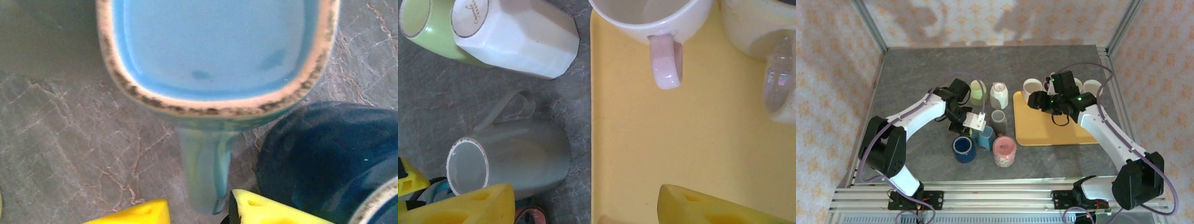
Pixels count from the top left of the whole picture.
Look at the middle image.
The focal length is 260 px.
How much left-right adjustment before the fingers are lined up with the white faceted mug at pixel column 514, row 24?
left by 5.9 cm
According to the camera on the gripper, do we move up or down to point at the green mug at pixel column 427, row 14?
up
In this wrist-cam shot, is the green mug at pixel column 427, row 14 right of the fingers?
no
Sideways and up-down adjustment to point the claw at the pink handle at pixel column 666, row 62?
right by 4.8 cm, up by 2.4 cm
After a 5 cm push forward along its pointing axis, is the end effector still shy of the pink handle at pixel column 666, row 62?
yes
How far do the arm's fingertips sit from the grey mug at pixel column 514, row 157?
14.6 cm
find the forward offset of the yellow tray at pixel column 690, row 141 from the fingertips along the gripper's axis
12.1 cm
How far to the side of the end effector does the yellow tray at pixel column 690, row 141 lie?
right by 9.1 cm
